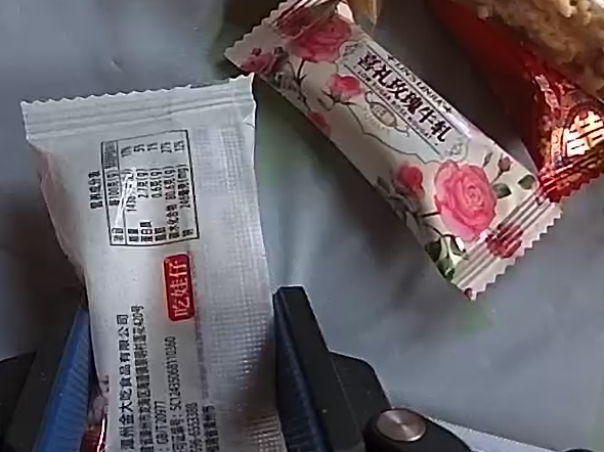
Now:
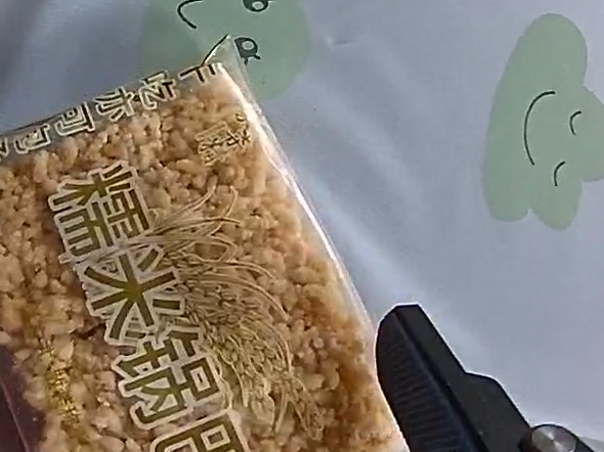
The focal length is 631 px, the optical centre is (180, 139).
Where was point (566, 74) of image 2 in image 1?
out of view
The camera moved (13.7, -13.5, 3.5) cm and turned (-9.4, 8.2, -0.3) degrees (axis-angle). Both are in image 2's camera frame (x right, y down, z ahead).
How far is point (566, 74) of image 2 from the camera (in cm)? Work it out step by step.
Same point in image 1: out of view, so can't triangulate
Depth ≈ 16.2 cm
